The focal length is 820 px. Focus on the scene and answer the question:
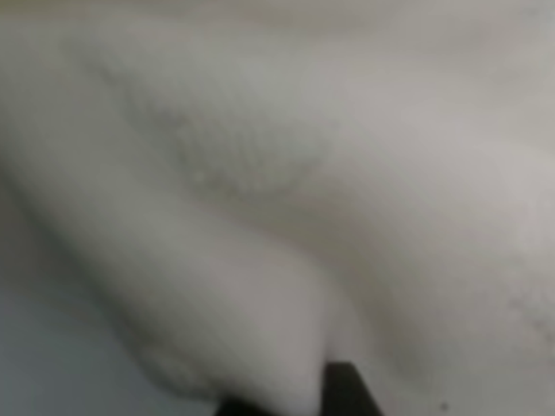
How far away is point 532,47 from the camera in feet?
0.479

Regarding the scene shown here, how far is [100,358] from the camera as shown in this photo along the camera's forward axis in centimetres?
15.5

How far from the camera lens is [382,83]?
5.60 inches

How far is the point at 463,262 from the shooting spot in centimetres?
14.3

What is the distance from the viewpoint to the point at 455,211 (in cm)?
14.2

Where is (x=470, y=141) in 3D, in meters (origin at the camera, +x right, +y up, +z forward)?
(0.034, 0.012, 0.144)

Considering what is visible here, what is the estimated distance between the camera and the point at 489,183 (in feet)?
0.468

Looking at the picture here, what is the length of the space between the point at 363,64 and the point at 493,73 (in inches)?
0.92

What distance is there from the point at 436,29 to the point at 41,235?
0.080m

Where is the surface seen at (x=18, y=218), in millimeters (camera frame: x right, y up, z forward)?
(-47, -2, 151)

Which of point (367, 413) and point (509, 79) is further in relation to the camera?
point (509, 79)

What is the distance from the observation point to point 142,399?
6.17 inches

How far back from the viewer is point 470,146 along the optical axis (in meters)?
0.143

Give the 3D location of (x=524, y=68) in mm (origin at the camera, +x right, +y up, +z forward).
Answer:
(44, 25, 146)

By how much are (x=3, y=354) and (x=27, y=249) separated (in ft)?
0.068

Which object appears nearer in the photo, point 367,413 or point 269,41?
point 367,413

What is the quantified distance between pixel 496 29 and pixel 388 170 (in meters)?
0.032

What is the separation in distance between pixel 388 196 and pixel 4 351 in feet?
0.253

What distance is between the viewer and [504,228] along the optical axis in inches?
5.62

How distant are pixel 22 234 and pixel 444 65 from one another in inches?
3.24
